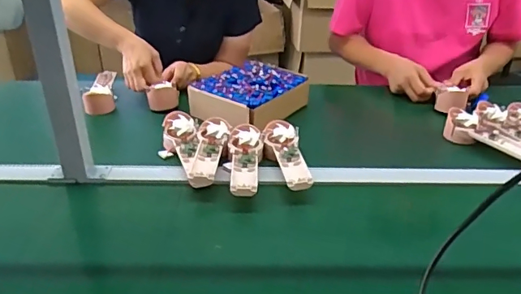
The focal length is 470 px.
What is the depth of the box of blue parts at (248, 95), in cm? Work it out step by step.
Edge pixels: (187, 87), (308, 100)
Physical size ≈ 25.7 cm
Size in the image = sqrt((308 - 187)^2 + (100 - 87)^2) = 122 px
Distance from the camera = focal length * physical size / size in the image = 470 * 25.7 / 122 = 99.0 cm
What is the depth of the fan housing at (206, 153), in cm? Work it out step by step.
Edge pixels: (218, 117), (195, 188)
Physical size ≈ 13.1 cm
Size in the image = sqrt((218 - 195)^2 + (188 - 117)^2) = 75 px
Distance from the camera = focal length * physical size / size in the image = 470 * 13.1 / 75 = 82.1 cm
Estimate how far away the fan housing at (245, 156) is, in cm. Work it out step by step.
Edge pixels: (245, 124), (245, 197)
Physical size ≈ 12.5 cm
Size in the image = 197 - 124 = 73 px
Distance from the camera = focal length * physical size / size in the image = 470 * 12.5 / 73 = 80.5 cm
